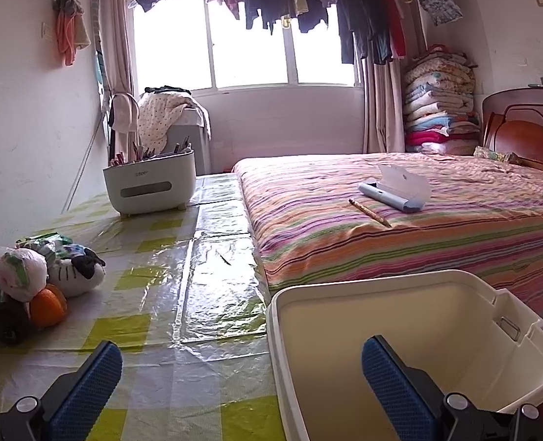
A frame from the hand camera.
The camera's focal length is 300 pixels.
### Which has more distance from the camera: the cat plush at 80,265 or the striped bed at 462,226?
The striped bed

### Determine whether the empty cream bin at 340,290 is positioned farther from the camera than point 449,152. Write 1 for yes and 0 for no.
0

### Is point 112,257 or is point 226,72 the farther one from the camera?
Point 226,72

